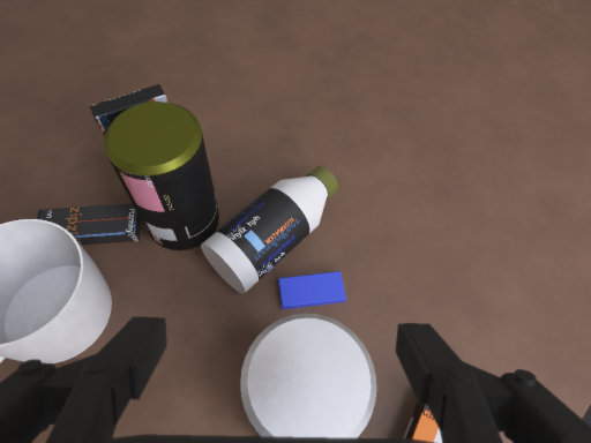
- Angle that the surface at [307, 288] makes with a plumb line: 90°
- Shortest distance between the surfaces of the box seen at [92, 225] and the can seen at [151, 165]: 6 mm
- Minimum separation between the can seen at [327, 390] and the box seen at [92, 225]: 159 mm
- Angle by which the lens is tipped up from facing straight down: 30°
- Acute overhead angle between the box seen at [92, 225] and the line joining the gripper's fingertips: 7°
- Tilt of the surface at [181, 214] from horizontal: 90°
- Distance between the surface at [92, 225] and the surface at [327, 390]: 253 mm
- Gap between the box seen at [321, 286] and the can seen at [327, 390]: 37 mm
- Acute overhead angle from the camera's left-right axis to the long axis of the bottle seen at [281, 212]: 46°
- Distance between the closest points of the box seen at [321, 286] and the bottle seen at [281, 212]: 11 mm
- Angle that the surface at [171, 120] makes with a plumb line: 90°
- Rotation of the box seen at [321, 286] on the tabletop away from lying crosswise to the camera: 8°
